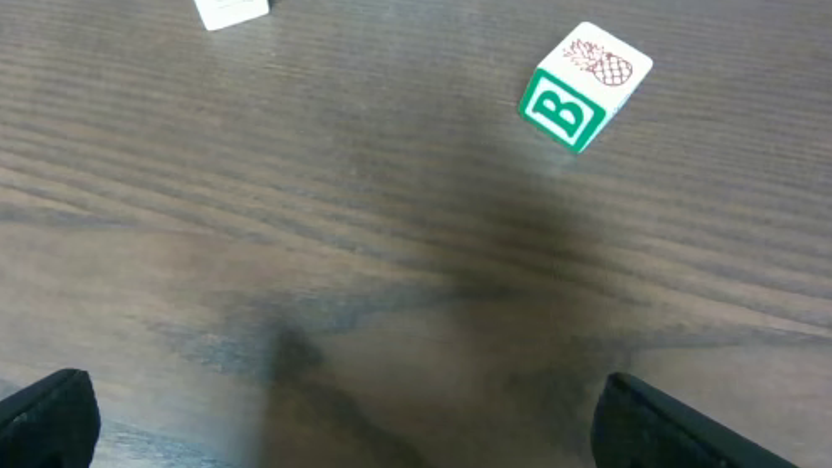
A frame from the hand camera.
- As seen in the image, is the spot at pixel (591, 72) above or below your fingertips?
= above
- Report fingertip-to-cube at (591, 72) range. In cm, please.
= 15.5
